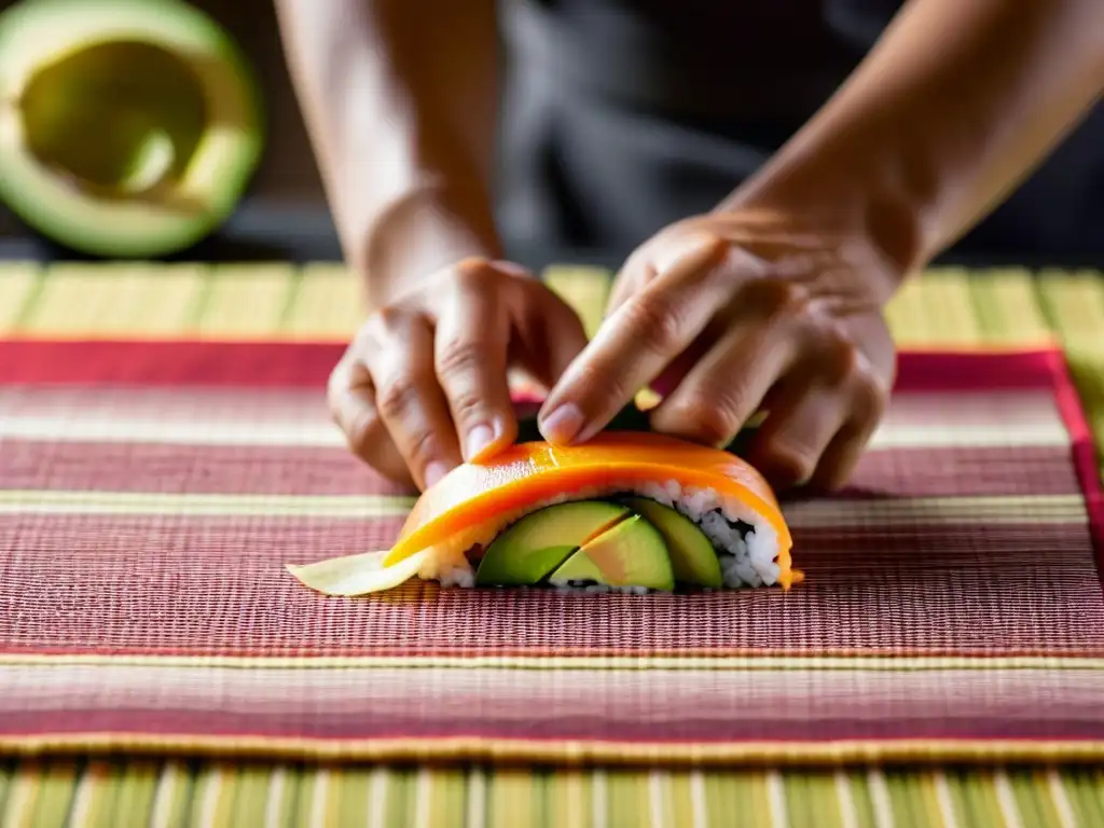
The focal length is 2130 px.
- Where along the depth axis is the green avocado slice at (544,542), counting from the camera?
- I'd estimate 58.9 cm.
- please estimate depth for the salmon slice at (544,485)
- Maybe 57.9 cm.
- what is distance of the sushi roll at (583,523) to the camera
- Estimated at 58.4 cm.
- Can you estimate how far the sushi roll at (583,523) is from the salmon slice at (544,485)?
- Estimated: 1.6 cm.
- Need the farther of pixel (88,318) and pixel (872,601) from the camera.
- Pixel (88,318) is deeper.
